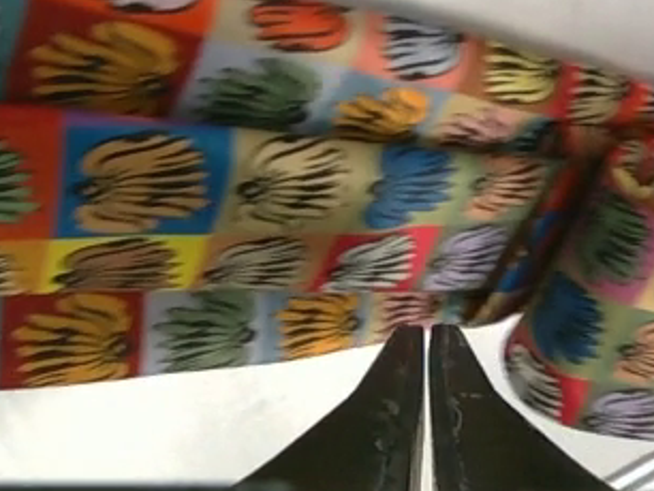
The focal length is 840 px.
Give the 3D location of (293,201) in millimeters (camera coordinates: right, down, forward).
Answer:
(-5, -7, 129)

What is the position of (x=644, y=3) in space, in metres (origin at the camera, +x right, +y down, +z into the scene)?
(0.061, -0.047, 0.154)

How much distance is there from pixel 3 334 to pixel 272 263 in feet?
0.131

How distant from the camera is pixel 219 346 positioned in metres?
0.145

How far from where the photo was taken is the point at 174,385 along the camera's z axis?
162 mm

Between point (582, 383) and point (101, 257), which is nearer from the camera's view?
point (101, 257)

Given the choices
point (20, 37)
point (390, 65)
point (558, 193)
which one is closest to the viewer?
point (20, 37)

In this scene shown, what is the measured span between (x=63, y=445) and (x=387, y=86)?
8.8 cm

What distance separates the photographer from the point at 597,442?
0.279m

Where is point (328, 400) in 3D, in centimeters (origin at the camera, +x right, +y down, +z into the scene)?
(0.1, 3.3, 18.3)

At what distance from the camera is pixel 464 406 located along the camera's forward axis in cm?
10.3

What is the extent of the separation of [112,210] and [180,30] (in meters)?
0.026

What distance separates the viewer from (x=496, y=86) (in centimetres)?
13.7

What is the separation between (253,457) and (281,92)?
0.093 metres

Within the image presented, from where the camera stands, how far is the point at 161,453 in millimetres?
172

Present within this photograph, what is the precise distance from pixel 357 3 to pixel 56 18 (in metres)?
0.045

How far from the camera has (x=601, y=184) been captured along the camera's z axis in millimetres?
151

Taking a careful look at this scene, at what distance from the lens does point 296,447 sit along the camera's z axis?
0.307ft

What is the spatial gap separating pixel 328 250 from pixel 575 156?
52 mm

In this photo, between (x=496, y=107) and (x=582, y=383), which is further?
(x=582, y=383)

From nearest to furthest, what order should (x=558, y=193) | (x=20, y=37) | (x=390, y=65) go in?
(x=20, y=37), (x=390, y=65), (x=558, y=193)

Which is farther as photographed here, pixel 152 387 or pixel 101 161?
pixel 152 387

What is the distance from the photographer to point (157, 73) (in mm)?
112
